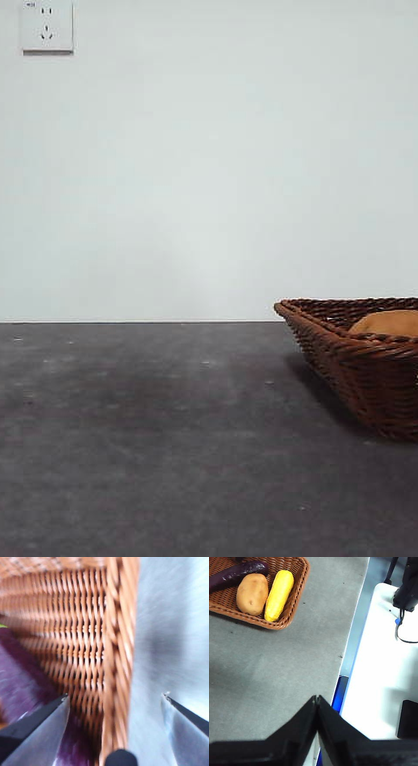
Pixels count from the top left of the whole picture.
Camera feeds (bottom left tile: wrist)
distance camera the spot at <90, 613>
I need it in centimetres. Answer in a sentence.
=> In this image, the depth of the spot at <90, 613> is roughly 16.0 cm.
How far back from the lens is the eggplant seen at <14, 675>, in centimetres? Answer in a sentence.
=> The eggplant seen at <14, 675> appears at a camera distance of 14.9 cm.
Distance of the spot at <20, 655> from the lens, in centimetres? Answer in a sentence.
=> In camera coordinates, the spot at <20, 655> has a depth of 16.2 cm.
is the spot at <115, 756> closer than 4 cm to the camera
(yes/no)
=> no
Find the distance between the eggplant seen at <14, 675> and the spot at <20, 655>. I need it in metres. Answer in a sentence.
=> Going straight from the eggplant seen at <14, 675> to the spot at <20, 655> covers 0.020 m.
